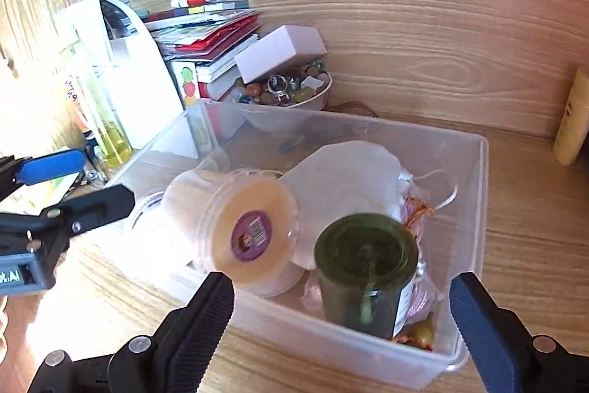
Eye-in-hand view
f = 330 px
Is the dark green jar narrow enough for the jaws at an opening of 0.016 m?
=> No.
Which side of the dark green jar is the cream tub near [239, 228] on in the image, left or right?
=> Left.
